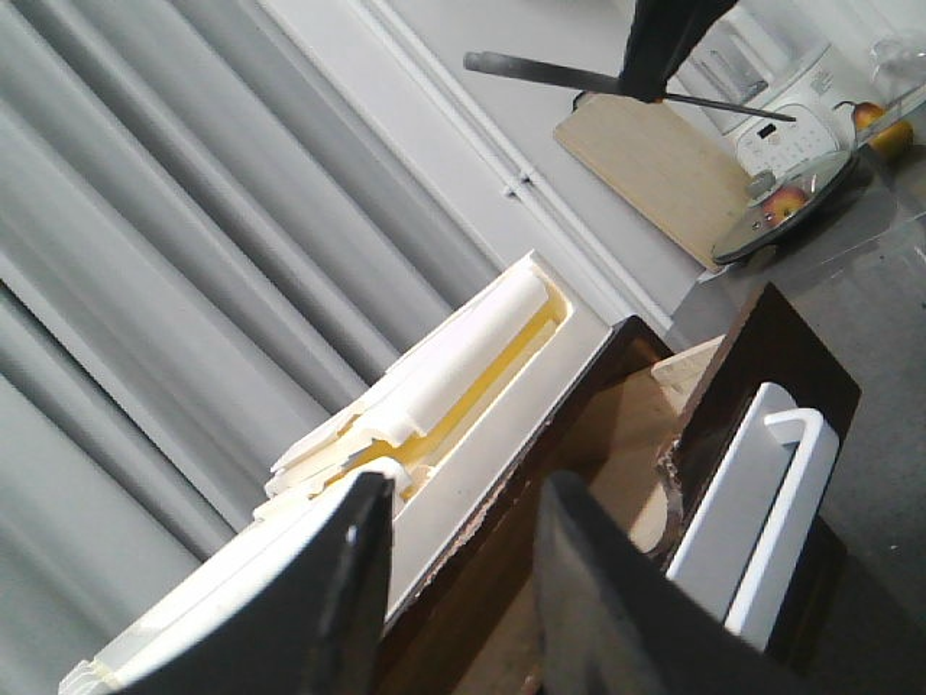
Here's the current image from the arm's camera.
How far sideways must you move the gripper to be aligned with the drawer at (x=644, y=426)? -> 5 inches right.
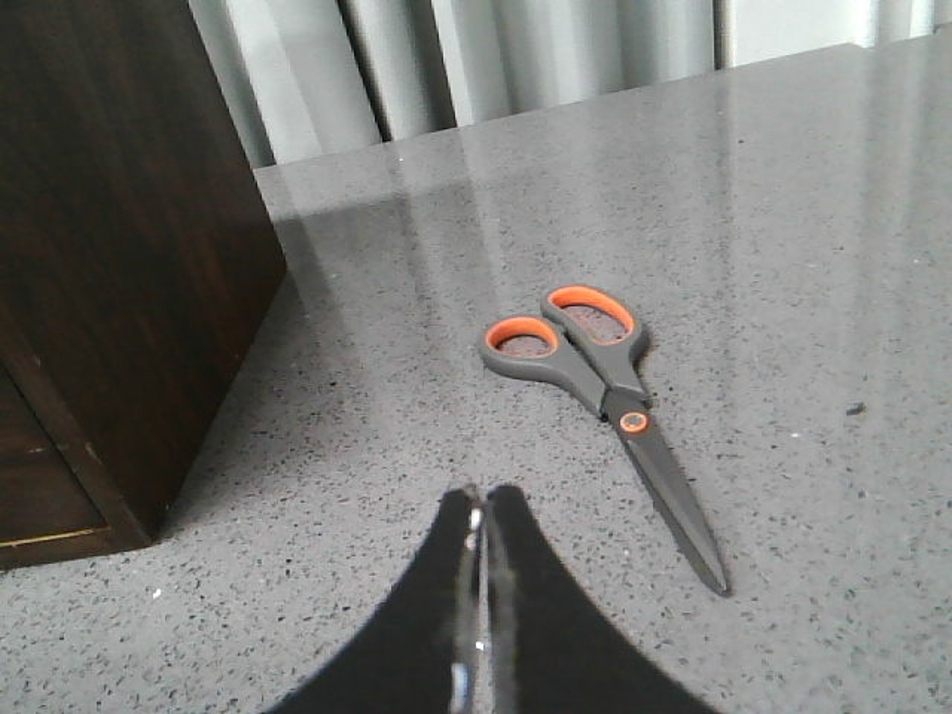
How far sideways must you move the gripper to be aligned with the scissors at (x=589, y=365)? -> 2 inches right.
